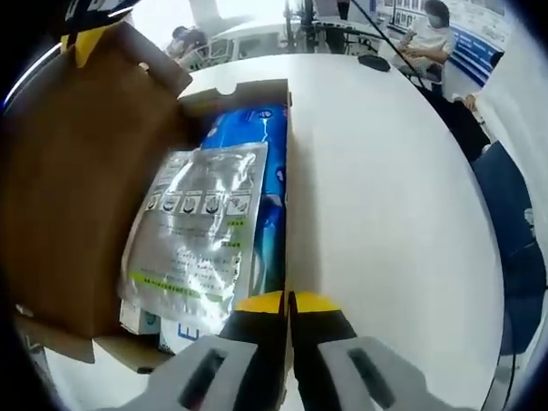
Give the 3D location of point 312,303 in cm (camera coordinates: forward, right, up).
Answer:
(8.7, 1.9, -5.0)

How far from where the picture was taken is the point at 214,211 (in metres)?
0.14

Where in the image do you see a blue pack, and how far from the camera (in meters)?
(269, 182), 0.156 meters

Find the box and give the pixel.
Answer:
(288,182)

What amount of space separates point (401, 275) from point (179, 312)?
19.6 centimetres

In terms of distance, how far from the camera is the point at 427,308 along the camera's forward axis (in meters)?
0.12

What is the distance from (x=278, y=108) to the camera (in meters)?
0.20

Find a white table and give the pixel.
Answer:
[392, 224]

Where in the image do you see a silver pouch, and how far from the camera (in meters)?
(196, 228), 0.135 meters

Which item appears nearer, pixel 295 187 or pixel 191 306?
pixel 191 306

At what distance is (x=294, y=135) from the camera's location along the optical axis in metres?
0.26

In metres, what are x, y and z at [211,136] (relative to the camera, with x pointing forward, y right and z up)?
(0.198, -0.071, 0.078)

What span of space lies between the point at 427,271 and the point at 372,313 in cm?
7.7

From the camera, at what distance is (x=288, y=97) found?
190 millimetres

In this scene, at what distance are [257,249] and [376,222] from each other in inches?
5.16

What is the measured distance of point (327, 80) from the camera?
1.140ft

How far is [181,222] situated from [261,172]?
7.8 centimetres

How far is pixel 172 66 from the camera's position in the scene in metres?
0.17

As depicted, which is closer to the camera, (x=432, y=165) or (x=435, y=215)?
(x=435, y=215)

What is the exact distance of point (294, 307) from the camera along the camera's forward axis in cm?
8.8

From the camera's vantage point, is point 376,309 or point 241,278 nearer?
point 241,278
